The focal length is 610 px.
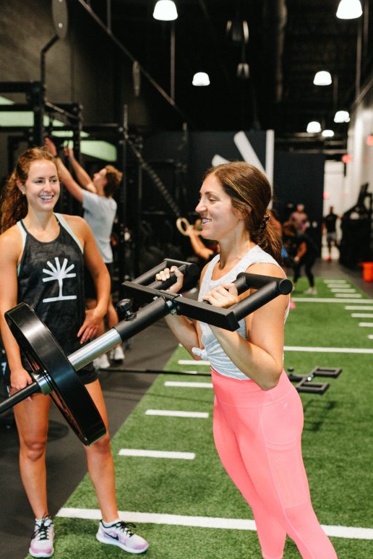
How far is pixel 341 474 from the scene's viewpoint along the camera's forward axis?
307 cm

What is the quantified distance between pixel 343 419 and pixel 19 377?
2484 mm

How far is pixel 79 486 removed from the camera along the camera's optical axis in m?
2.94

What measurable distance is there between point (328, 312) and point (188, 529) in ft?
19.4

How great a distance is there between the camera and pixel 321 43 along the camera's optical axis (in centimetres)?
1544

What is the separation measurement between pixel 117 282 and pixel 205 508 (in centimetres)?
462

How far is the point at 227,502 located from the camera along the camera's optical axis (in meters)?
2.77

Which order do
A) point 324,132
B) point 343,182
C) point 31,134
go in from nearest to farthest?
point 31,134 < point 324,132 < point 343,182

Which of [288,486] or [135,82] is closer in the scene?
[288,486]

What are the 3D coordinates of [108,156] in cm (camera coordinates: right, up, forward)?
(-161, 253, 1276)

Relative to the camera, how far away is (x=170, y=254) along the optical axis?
11.7 metres

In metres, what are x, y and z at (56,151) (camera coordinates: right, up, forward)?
(-1.06, 1.04, 5.03)

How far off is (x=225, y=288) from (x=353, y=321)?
6473 millimetres

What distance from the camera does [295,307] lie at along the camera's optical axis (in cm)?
847

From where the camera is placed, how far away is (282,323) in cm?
155

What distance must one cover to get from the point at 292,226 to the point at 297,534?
8.54 meters

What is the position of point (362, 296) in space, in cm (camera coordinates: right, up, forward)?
(278, -27, 969)

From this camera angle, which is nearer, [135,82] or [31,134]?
[31,134]

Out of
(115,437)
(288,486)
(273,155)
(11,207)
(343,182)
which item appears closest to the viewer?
(288,486)

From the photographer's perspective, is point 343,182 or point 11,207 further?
point 343,182

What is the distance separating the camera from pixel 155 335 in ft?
21.6

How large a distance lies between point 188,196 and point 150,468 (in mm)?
12430

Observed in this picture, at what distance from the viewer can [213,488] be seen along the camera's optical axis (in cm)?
291
